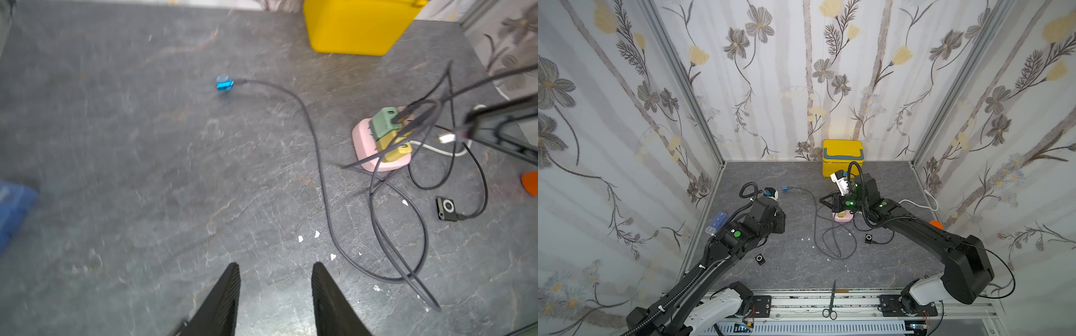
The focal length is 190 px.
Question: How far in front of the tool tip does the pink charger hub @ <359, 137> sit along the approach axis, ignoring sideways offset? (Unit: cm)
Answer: 28.5 cm

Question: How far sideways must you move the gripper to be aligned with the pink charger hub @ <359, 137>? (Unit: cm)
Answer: Right 16.6 cm

